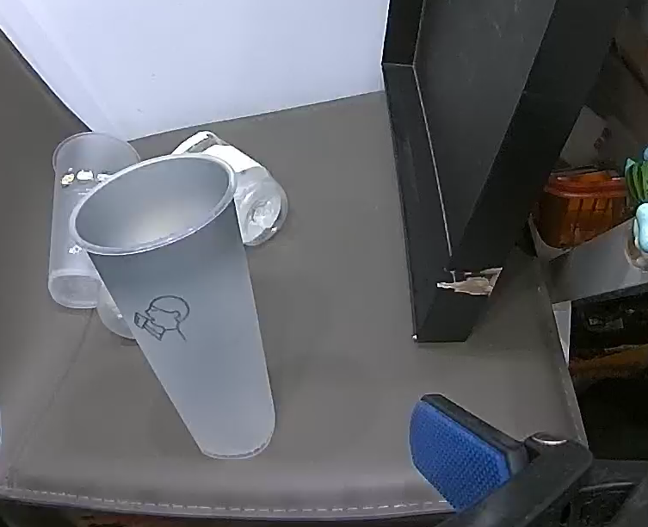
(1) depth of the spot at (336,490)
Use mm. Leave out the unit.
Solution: 365
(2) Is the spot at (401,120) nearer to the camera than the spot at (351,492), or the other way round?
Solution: spot at (351,492)
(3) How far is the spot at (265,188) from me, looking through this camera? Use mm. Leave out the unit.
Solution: 497
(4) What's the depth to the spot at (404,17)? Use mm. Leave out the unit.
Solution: 596
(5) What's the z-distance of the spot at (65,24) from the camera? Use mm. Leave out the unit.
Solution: 598
